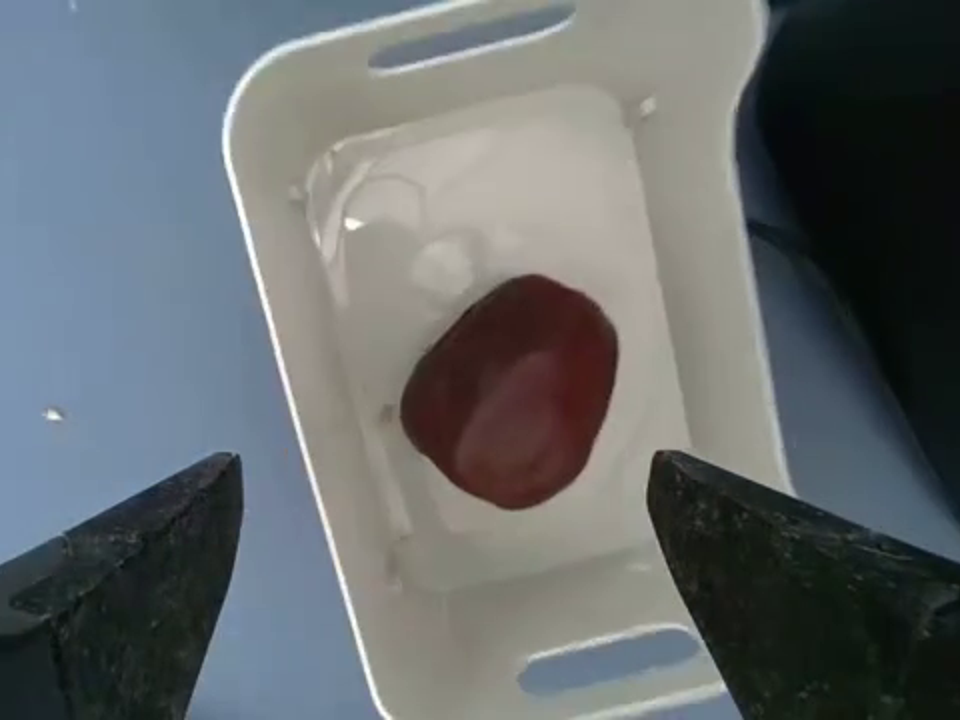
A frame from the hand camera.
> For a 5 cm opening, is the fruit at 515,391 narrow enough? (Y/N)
N
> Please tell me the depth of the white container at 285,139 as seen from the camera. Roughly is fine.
approximately 0.20 m
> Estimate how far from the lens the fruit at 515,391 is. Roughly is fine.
approximately 0.19 m
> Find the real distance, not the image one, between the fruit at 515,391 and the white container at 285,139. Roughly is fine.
approximately 0.10 m
